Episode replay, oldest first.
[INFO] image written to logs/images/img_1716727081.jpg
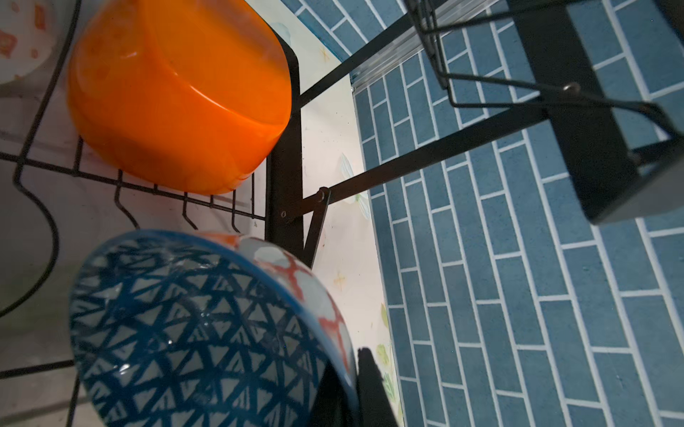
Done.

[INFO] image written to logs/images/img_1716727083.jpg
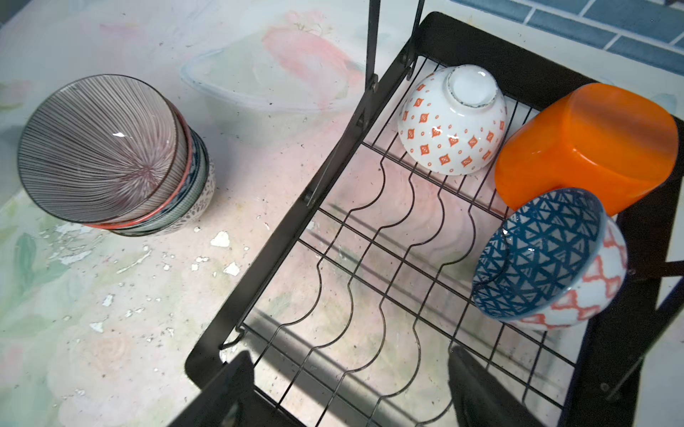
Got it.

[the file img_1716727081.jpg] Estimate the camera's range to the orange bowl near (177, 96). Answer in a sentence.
The orange bowl near (177, 96) sits about 117 mm away.
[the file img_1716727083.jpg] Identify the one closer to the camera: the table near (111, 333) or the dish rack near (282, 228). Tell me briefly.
The dish rack, I think.
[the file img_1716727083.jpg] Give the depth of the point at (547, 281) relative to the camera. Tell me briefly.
Depth: 220 mm.
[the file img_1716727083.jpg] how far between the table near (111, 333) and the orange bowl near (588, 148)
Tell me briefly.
roughly 461 mm
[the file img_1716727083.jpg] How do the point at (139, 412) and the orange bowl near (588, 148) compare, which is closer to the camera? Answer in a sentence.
That's the orange bowl near (588, 148).
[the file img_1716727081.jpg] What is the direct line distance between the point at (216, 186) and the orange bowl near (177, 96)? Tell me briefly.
Around 73 mm, point to point.
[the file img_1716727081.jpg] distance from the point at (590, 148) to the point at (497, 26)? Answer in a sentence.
The distance is about 448 mm.
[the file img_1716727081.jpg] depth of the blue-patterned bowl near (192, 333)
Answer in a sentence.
The blue-patterned bowl near (192, 333) sits about 125 mm away.
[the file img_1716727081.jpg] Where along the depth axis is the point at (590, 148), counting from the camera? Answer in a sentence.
It's 93 mm away.
